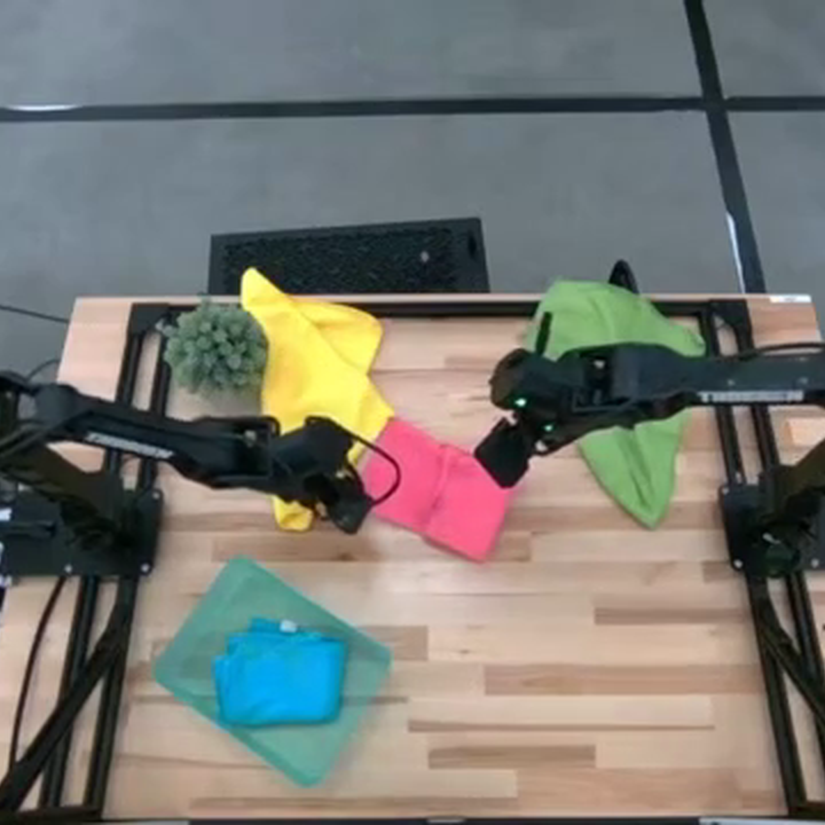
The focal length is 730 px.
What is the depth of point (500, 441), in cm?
83.6
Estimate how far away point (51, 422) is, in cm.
68.2
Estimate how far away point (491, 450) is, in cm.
83.0
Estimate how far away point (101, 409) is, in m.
0.72
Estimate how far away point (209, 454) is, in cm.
79.2
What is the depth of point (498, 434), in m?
0.84
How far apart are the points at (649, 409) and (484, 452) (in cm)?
20.1
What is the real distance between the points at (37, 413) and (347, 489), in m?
0.37
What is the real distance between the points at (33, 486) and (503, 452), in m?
0.53
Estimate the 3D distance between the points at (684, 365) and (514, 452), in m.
0.22
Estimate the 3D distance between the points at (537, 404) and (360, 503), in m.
0.28
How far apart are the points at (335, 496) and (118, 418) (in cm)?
29.6
